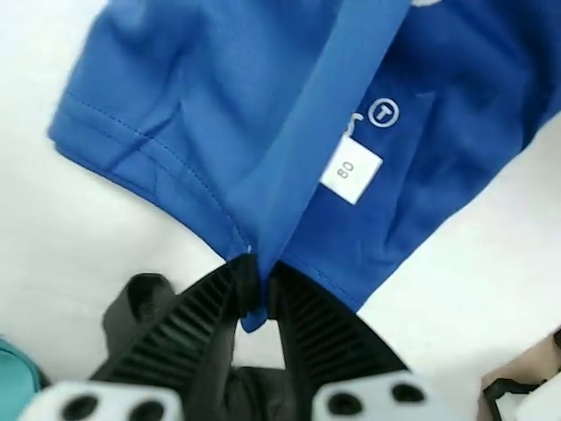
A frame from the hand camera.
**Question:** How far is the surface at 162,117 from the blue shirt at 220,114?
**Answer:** Roughly 0.027 metres

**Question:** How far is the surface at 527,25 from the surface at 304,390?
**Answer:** Roughly 0.163 metres

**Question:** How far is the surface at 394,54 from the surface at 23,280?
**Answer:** Roughly 0.220 metres

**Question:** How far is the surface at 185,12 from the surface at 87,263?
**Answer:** Roughly 0.136 metres

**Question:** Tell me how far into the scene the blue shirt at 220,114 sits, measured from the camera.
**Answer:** Roughly 0.172 metres

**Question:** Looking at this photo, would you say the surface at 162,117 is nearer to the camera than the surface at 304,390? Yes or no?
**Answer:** No

